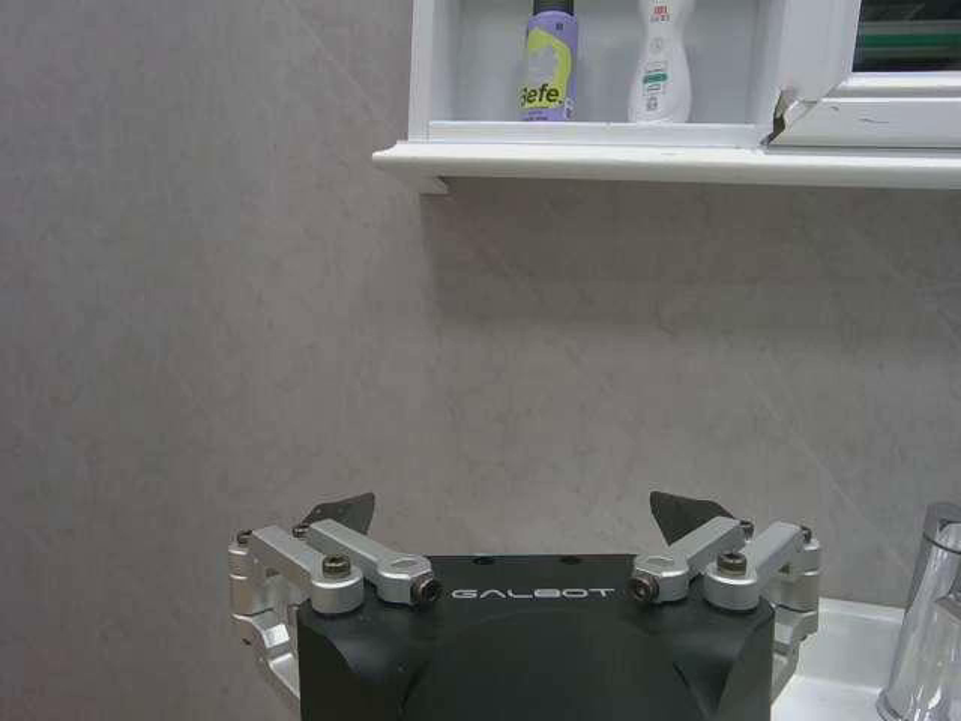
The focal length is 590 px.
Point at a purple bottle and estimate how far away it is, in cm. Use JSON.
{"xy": [548, 68], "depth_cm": 45.9}
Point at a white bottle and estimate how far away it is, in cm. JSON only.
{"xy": [661, 68], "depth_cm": 44.0}
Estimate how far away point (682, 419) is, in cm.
54.6
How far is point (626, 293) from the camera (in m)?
0.540
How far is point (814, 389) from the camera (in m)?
0.522
